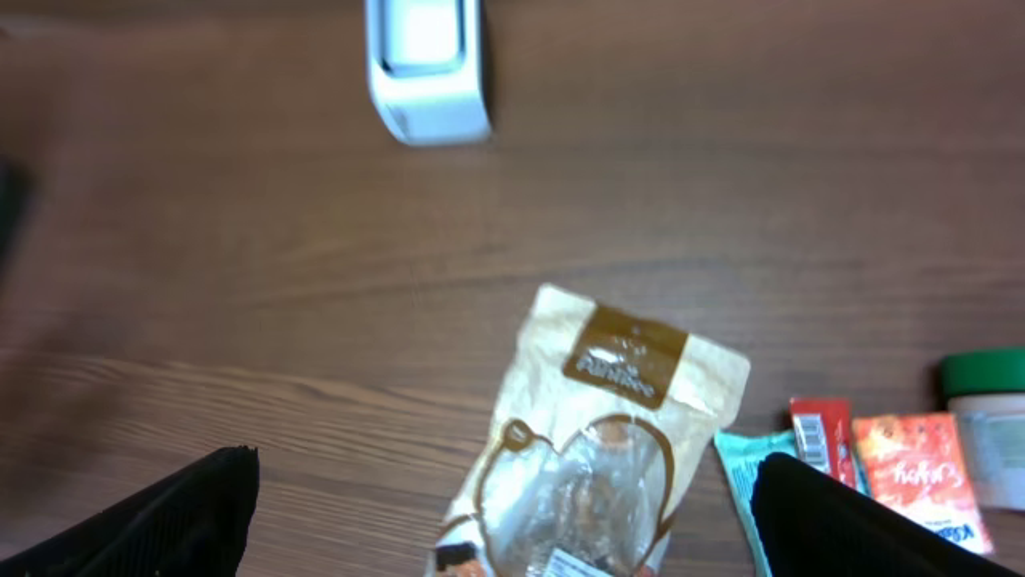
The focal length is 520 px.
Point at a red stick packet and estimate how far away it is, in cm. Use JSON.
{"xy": [820, 415], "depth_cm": 30.8}
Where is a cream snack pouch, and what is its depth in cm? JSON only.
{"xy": [620, 393], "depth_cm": 33.7}
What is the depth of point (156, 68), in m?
0.56
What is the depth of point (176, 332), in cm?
45.8
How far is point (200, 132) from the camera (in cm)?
52.0
